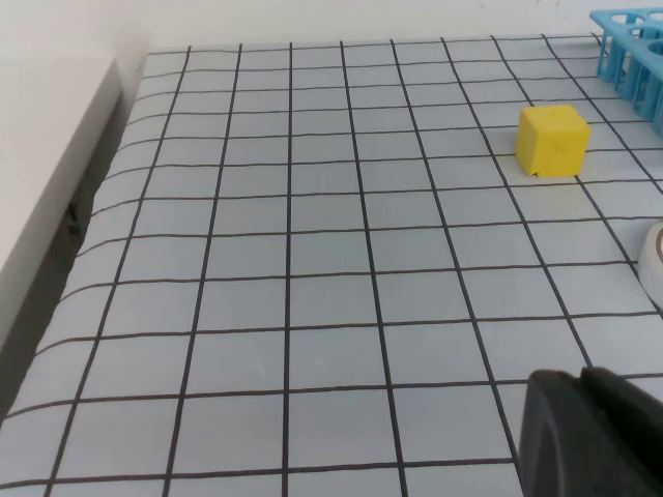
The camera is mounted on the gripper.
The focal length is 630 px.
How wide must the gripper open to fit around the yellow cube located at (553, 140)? 0.052 meters
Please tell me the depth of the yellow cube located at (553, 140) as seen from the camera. 0.445 meters
